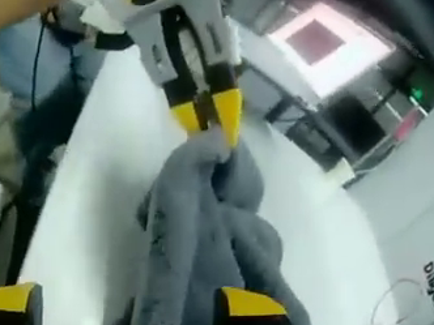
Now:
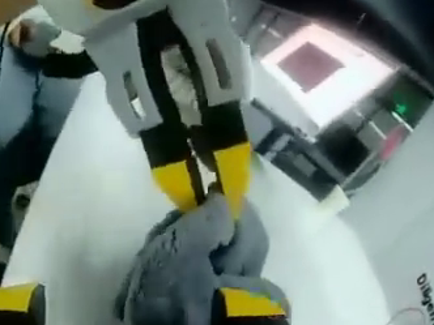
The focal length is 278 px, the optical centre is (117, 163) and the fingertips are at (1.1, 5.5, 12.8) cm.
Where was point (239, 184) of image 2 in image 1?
[233, 119]
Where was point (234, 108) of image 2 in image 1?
[225, 66]
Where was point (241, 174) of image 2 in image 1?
[233, 111]
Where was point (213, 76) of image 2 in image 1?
[211, 45]
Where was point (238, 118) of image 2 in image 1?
[228, 72]
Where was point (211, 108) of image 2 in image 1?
[209, 67]
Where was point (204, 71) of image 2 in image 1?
[204, 42]
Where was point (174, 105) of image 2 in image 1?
[186, 65]
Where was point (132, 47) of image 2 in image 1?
[157, 29]
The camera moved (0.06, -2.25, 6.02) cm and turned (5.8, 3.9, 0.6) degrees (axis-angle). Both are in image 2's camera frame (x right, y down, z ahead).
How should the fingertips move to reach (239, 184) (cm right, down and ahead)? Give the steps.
In image 1: (233, 119)
Lens distortion: significant, but it mostly cancels in the depth
With the camera's turn undone = (233, 119) rotated by (-5.8, -3.9, -0.6) degrees = (210, 147)
Disparity in y = 147 − 184 = -37 px
Pixels from centre = 147 − 163 = -16 px
Depth = (focal length × move down − pixels from centre × move ahead) / disparity = (278 × (-2.25) − (-16) × 6.02) / (-37) = (-625.5 − (-96.32)) / (-37) = -529.18 / (-37) = 14.3 cm
Right of the camera ≈ 6.7 cm
Down from the camera ≈ 1.2 cm
Offset = (right, down, depth) − fingertips = (6.7, 1.2, 14.3) − (1.1, 5.5, 12.8) = (5.6, -4.3, 1.5) cm
Between the fingers? no
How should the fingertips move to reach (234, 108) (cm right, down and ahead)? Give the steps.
In image 1: (225, 66)
Lens distortion: significant, but it mostly cancels in the depth
With the camera's turn undone = (225, 66) rotated by (-5.8, -3.9, -0.6) degrees = (200, 97)
Disparity in x = 200 − 234 = -34 px
Pixels from centre = 200 − 117 = 83 px
Depth = (focal length × move right − pixels from centre × move ahead) / disparity = (278 × 0.06 − 83 × 6.02) / (-34) = (16.68 − 499.66) / (-34) = -482.98 / (-34) = 14.2 cm
Right of the camera ≈ 6.4 cm
Down from the camera ≈ -3.0 cm
Offset = (right, down, depth) − fingertips = (6.4, -3.0, 14.2) − (1.1, 5.5, 12.8) = (5.3, -8.5, 1.4) cm
Between the fingers? no
